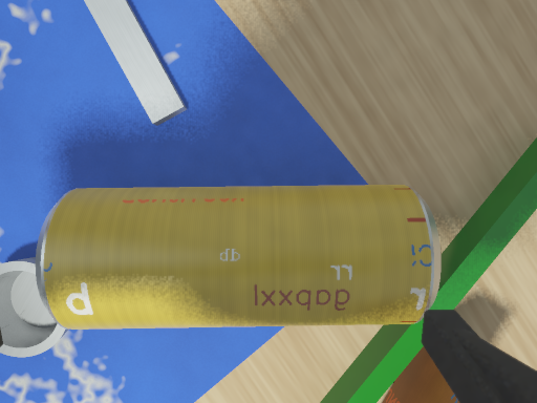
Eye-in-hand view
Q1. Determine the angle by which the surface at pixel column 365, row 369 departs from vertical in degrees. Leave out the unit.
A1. 1

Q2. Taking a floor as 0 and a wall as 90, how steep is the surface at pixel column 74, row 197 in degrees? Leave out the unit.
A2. 64

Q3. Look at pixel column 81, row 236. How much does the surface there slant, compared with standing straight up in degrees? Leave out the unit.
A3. 65

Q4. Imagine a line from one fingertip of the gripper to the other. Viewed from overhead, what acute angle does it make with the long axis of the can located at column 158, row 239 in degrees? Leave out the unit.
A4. 0

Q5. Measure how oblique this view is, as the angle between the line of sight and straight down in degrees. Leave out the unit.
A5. 4

